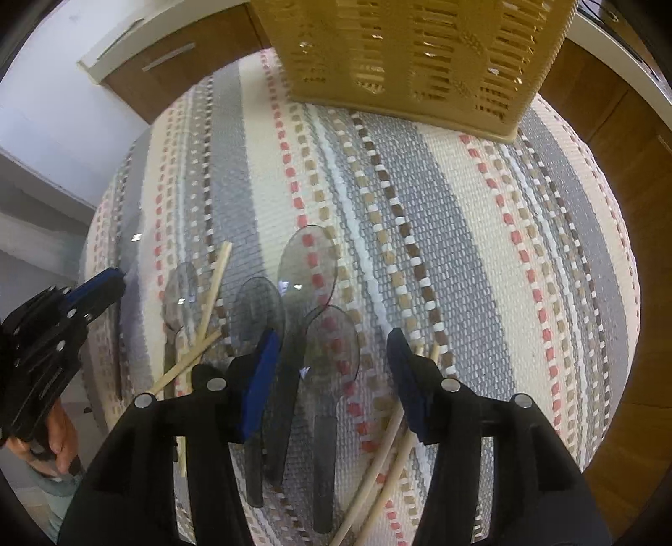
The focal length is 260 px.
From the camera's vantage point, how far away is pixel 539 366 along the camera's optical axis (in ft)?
0.375

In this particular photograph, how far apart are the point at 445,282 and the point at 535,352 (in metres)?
0.076

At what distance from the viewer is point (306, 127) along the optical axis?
0.173 metres

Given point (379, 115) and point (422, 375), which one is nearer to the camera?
point (422, 375)

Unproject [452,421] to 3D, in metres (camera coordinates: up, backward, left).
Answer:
(-0.043, -0.060, -0.034)

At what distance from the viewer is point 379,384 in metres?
0.132

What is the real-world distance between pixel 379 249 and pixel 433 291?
1.53 inches

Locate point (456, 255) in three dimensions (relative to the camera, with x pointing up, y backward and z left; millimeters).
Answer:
(10, -137, -70)

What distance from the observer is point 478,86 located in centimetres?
10.8

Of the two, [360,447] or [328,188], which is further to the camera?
[328,188]

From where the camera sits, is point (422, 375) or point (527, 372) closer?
point (422, 375)

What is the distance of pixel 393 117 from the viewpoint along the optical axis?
0.531 ft

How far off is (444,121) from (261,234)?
150 millimetres

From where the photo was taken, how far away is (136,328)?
170 mm

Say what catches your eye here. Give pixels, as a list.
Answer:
- clear spoon [332,342]

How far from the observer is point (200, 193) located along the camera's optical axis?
0.180 m

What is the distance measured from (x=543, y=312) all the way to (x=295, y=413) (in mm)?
164

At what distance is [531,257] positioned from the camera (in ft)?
0.417
